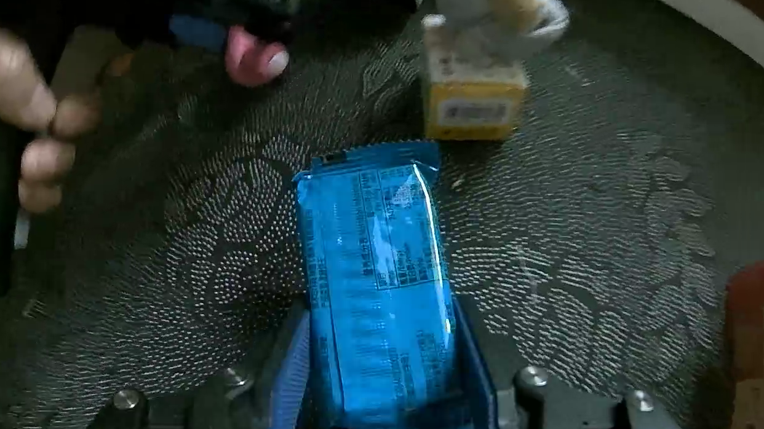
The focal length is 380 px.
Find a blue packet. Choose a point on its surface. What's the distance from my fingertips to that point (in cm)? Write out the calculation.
Where the fingertips would meet: at (386, 311), depth ~ 12.9 cm
Blue packet: at (385, 372), depth ~ 10.2 cm
Forward = object depth - fingertip depth = 10.2 - 12.9 = -2.7 cm
Right of the fingertips ~ 0.0 cm
Down from the fingertips ~ 1.1 cm
Straight-line distance = sqrt(forward**2 + right**2 + down**2) = sqrt((-2.7)**2 + 0.0**2 + 1.1**2) = 2.9 cm
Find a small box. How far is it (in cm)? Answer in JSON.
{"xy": [474, 99], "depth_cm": 18.2}
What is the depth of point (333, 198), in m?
0.122
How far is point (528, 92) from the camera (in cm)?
23.7
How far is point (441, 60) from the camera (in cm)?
17.6
